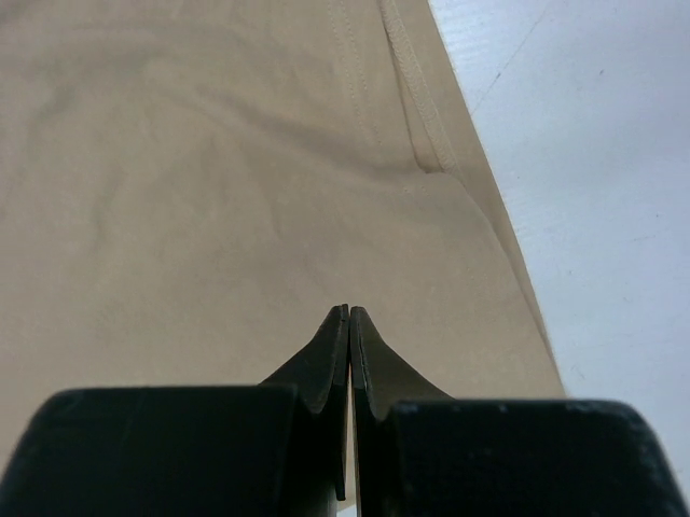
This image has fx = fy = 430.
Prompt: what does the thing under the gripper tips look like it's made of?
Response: It looks like a soft woven or knit fabric.

Prompt: Guess how far the cloth at column 216, row 162 is from the lens.
Response: 0.21 m

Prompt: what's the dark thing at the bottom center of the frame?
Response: the gripper's two fingers

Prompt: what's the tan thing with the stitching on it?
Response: It's a piece of cloth, probably a garment such as a shirt.

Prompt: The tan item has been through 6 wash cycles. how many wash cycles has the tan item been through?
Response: It has been through 6 wash cycles.

